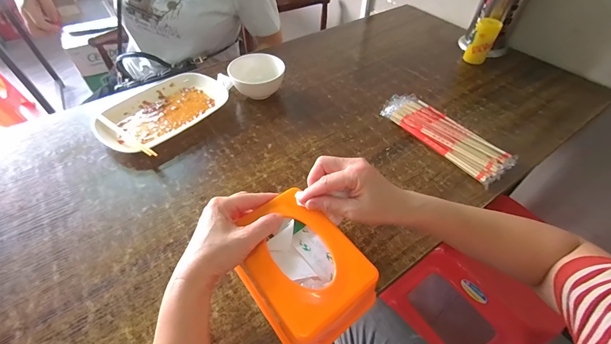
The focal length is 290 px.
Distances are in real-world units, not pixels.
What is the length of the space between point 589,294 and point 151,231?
49.0 centimetres

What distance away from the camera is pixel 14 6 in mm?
1611

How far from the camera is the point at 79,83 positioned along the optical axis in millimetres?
1935

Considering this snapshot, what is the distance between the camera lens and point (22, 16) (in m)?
1.653

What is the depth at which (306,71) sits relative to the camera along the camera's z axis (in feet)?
2.200

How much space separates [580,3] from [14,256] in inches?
45.08

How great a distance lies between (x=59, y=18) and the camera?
1.744 metres

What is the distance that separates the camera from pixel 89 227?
40.1 cm

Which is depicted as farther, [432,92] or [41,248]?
[432,92]

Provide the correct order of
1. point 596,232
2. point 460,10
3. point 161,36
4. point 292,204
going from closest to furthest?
point 292,204 → point 161,36 → point 460,10 → point 596,232

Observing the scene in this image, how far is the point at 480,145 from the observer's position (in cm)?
48.9

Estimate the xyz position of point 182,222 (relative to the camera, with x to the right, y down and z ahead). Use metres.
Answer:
(-0.172, 0.071, 0.411)

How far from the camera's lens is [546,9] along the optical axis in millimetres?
764

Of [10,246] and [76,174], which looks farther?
[76,174]

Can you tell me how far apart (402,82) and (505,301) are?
0.508 metres

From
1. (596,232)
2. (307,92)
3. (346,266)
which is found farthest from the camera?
(596,232)

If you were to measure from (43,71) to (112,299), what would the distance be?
2.141 m

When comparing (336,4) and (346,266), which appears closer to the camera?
(346,266)

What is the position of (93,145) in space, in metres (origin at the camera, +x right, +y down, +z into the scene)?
(-0.368, -0.047, 0.508)

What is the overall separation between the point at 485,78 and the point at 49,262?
2.783 ft

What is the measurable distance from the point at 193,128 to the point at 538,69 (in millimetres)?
783

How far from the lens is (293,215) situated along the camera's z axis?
0.338 meters

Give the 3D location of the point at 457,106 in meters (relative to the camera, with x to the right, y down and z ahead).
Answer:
(0.309, -0.135, 0.598)
